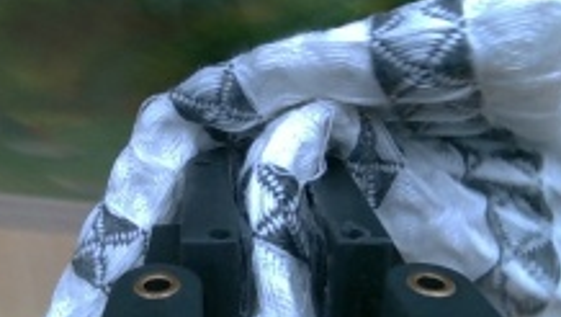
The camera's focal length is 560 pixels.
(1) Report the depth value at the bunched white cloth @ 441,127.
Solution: 3.9 in.
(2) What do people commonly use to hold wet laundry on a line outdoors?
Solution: clothes pegs
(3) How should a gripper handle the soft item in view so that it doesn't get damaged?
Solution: Pinch a fold firmly but gently, and lift slowly so the threads don't snag.
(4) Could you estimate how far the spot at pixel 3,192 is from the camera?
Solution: 6.3 in.
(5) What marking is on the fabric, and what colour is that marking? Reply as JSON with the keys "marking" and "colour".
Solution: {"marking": "woven crisscross patches", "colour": "dark grey"}
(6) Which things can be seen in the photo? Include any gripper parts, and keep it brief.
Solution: patterned cloth, black gripper parts with brass-coloured rings
